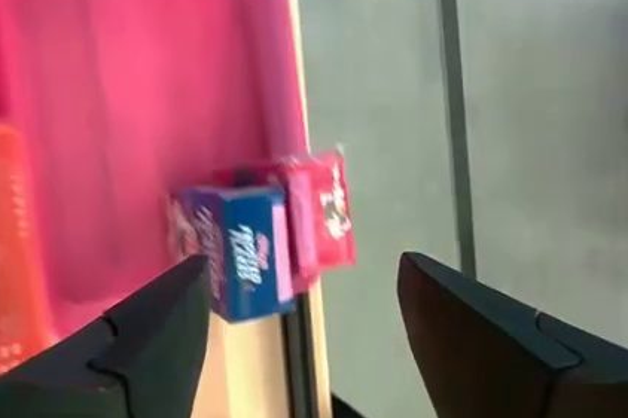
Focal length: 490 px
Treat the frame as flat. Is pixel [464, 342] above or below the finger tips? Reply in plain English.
In the frame, pixel [464, 342] is below the finger tips.
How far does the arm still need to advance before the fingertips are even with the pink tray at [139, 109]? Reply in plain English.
Projected onto the approach axis, the distance from the fingertips to the pink tray at [139, 109] comes to 26.9 centimeters.
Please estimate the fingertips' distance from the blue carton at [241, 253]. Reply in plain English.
Measured from the fingertips, the blue carton at [241, 253] is 15.7 centimeters away.
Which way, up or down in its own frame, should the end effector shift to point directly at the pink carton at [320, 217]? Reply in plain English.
To aim directly at the pink carton at [320, 217], the end effector must shift, in its own frame, down.
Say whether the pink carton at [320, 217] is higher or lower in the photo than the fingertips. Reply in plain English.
The pink carton at [320, 217] is higher in the photo.
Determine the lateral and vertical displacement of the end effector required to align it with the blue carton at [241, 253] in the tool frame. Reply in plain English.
The alignment correction needed for the blue carton at [241, 253] in the tool frame is 2.7 centimeters left and 6.5 centimeters down.
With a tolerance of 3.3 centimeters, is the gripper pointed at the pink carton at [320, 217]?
No.
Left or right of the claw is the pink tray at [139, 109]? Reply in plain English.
Measured against the claw, the pink tray at [139, 109] lies left.
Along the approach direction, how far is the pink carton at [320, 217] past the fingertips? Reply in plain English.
Along the gripper's pointing direction, the pink carton at [320, 217] lies ahead of the fingertips by 16.8 centimeters.
